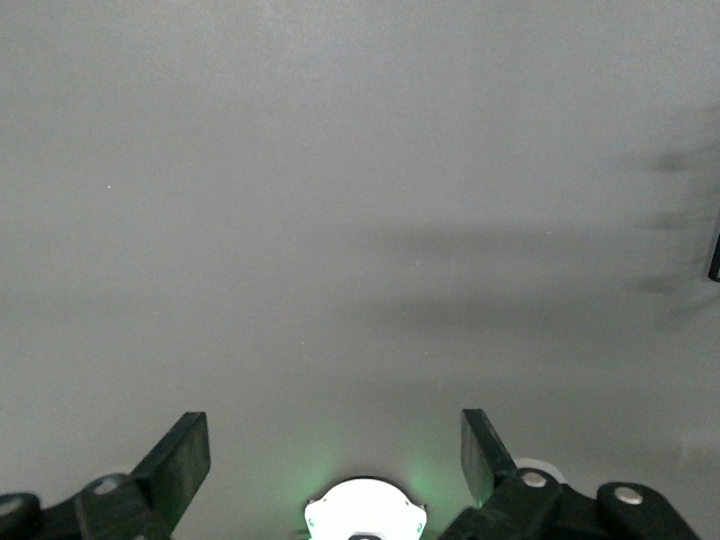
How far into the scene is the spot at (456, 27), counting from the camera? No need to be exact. 17 inches.
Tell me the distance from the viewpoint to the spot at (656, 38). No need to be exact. 17 inches.
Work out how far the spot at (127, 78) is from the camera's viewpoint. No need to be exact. 18 inches.
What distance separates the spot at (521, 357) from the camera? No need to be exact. 22 inches.
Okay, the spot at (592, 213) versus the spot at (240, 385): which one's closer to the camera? The spot at (592, 213).
